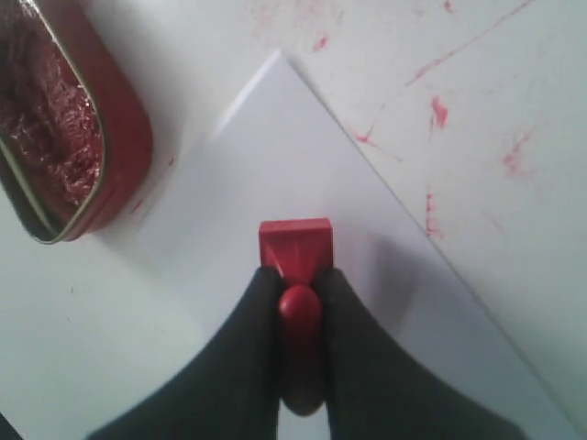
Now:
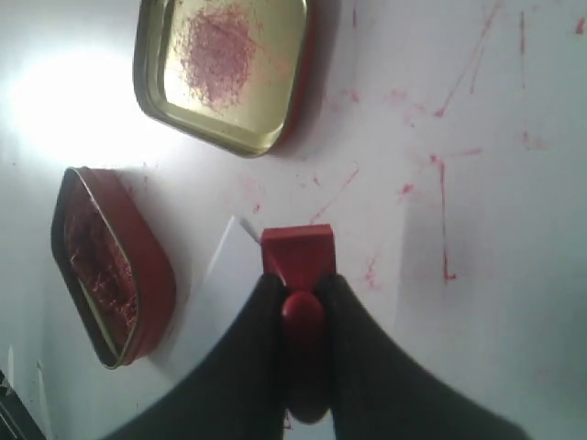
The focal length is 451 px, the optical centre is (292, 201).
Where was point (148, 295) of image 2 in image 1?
[117, 151]
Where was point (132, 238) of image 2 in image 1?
[93, 66]
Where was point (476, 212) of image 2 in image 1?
out of view
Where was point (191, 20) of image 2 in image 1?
out of view
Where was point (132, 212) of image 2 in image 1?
[88, 29]
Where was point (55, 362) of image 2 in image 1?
out of view
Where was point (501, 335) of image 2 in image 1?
out of view
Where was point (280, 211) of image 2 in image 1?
[365, 51]
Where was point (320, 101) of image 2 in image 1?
out of view
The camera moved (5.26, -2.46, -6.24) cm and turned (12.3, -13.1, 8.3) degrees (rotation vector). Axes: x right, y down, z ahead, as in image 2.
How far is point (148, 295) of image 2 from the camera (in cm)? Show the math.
In image 1: (117, 151)
Lens distortion: small
Without the rotation = (117, 151) rotated by (-12.3, 13.1, -8.3) degrees = (229, 266)
Disparity in x = 229 - 148 = 81 px
Pixels from centre = 229 - 292 = -63 px
Depth = (focal length * move right - pixels from centre * move ahead) / disparity = (451 * 5.26 - (-63) * (-6.24)) / 81 = (2372.26 - 393.12) / 81 = 1979.14 / 81 = 24.4 cm
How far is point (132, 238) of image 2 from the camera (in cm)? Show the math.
In image 1: (93, 66)
Lens distortion: small
Without the rotation = (93, 66) rotated by (-12.3, 13.1, -8.3) degrees = (202, 192)
Disparity in x = 202 - 132 = 70 px
Pixels from centre = 202 - 292 = -90 px
Depth = (focal length * move right - pixels from centre * move ahead) / disparity = (451 * 5.26 - (-90) * (-6.24)) / 70 = (2372.26 - 561.6) / 70 = 1810.66 / 70 = 25.9 cm
